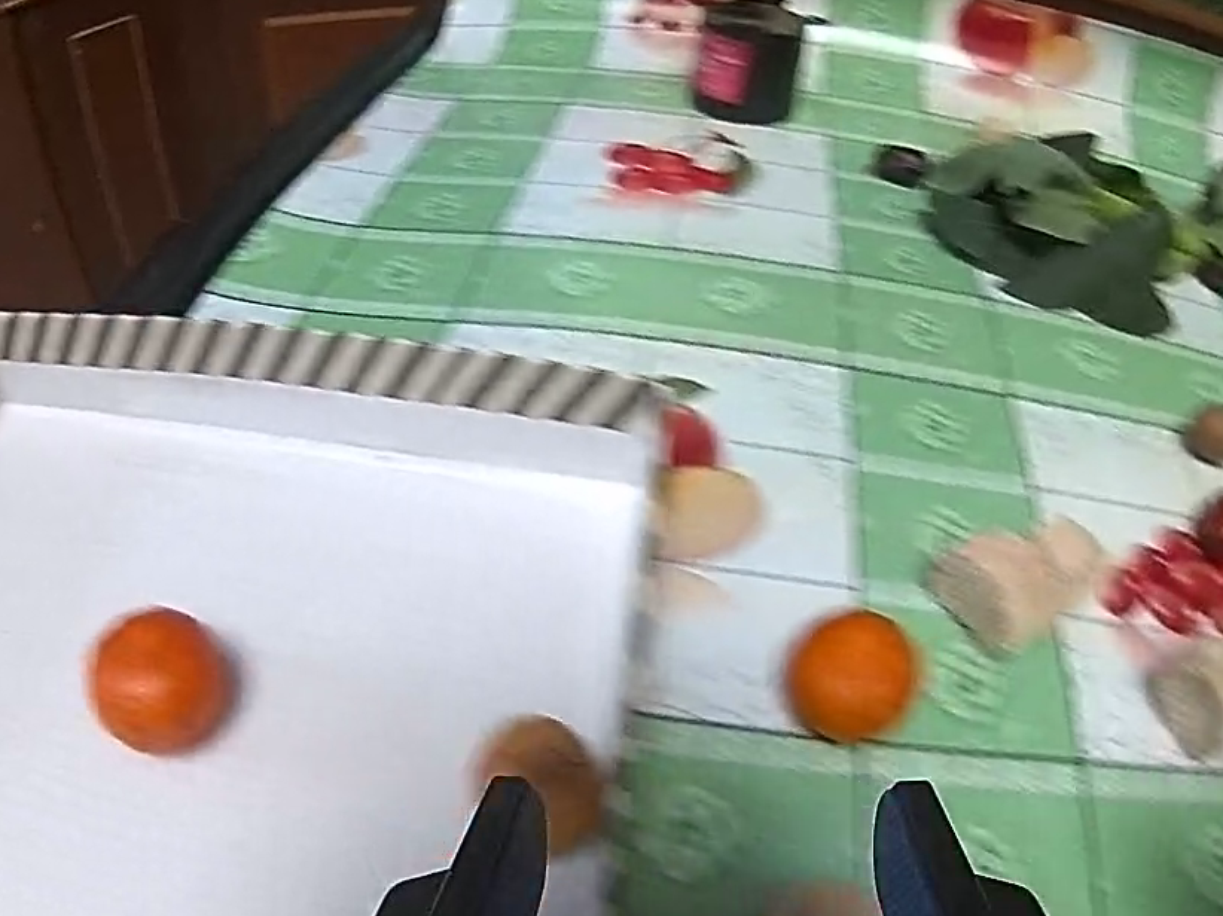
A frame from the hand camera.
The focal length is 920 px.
(1) depth relative to the camera, the orange located at (851, 672) vs the pink label: farther or closer?
Solution: closer
(2) width of the orange located at (851, 672) more than 19 millimetres? Reply YES or NO.
Solution: YES
(3) If the pink label were slid to the orange located at (851, 672), which way would it move in the image, down or up?
Solution: down
